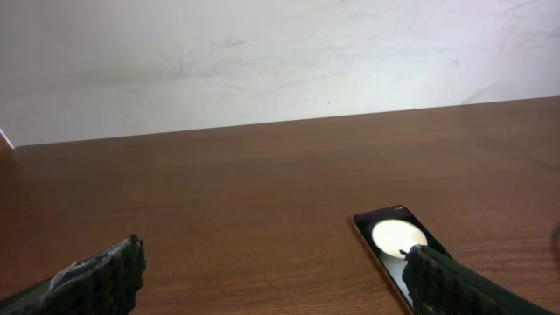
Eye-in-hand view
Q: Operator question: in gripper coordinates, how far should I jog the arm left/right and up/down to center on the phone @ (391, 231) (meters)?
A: Move the gripper 0.126 meters to the right and 0.143 meters down.
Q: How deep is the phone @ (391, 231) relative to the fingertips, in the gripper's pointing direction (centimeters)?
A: Roughly 18.1 centimeters.
